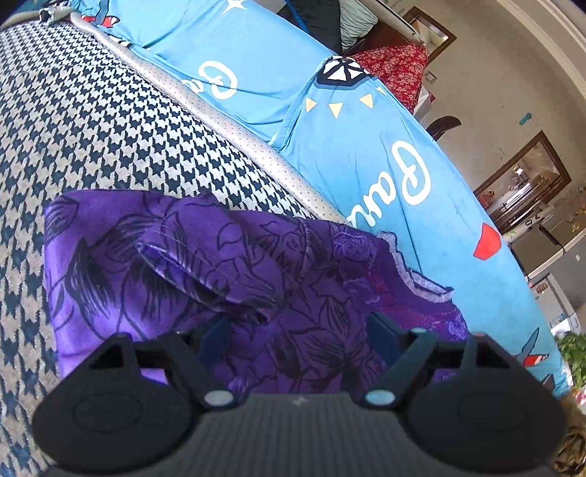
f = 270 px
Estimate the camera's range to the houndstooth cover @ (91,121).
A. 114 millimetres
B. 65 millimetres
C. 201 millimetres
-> C.
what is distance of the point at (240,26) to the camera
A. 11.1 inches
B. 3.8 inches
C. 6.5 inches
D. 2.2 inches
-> A.
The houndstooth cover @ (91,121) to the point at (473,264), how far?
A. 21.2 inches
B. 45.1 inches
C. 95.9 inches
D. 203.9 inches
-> A.
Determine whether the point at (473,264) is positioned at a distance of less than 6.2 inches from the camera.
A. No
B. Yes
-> A.
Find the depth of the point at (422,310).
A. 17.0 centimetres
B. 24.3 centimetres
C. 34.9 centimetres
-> C.
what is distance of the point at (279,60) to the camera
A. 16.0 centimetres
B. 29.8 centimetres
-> B.
